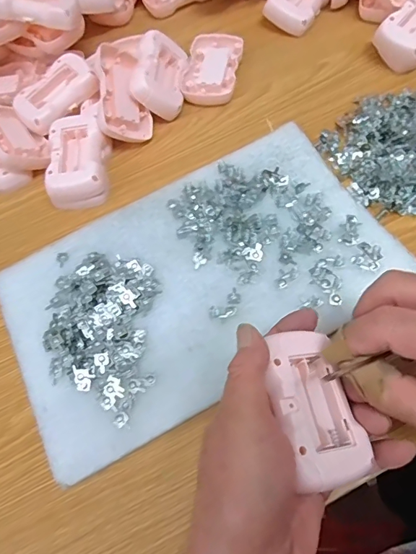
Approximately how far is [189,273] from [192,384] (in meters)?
0.090

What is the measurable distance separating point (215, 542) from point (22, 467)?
0.177 m

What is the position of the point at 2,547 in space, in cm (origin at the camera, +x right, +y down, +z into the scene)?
(-14.1, 18.5, 29.0)

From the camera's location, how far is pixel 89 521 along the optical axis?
0.935 ft

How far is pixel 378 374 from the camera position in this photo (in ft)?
0.735

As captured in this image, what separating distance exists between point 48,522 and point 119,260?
0.196 metres

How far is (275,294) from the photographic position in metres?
0.330

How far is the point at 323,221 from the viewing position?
352 mm

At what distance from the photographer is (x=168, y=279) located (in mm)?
346

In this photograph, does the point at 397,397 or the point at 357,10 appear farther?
the point at 357,10

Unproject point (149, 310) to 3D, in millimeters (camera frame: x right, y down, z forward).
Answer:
(-46, 27, 335)

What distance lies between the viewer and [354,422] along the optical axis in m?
0.237

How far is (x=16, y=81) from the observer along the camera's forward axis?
463mm

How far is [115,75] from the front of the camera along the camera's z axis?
405 millimetres

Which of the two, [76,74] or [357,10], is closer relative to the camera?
[76,74]

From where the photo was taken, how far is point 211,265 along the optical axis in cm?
34.6

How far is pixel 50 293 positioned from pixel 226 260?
0.148 meters

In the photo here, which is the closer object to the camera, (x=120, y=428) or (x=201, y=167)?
(x=120, y=428)

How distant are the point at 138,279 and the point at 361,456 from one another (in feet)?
0.674

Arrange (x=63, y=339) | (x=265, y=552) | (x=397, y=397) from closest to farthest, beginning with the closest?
(x=265, y=552)
(x=397, y=397)
(x=63, y=339)

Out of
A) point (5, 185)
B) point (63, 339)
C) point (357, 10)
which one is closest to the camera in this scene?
point (63, 339)

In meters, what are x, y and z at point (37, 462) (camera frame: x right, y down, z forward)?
(-0.122, 0.133, 0.303)

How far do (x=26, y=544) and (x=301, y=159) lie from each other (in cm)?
36.8
